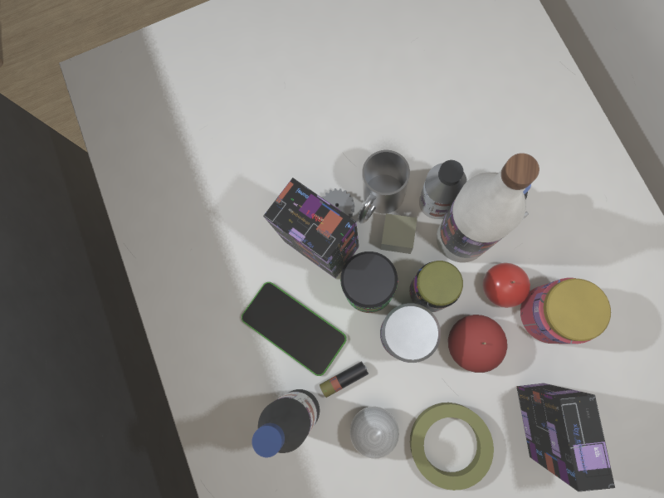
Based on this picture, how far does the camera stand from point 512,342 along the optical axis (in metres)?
0.710

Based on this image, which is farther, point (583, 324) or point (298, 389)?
point (298, 389)

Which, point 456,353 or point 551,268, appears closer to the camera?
point 456,353

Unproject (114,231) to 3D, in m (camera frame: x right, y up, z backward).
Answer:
(-0.347, 0.029, -0.788)

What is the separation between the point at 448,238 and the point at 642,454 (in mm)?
395

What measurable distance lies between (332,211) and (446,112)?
1.019ft

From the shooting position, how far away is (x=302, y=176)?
2.565ft

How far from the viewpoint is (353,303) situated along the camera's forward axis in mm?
632

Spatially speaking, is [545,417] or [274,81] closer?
[545,417]

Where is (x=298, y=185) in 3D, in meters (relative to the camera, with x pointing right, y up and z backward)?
(-0.042, 0.078, -0.609)

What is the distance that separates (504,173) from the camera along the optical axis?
0.457m

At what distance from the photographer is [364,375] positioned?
2.303 feet

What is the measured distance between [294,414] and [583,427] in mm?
315

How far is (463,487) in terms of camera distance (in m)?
0.657

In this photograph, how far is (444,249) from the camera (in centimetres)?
71.7

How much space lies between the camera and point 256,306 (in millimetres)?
740

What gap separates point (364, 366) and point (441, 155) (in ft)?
1.130
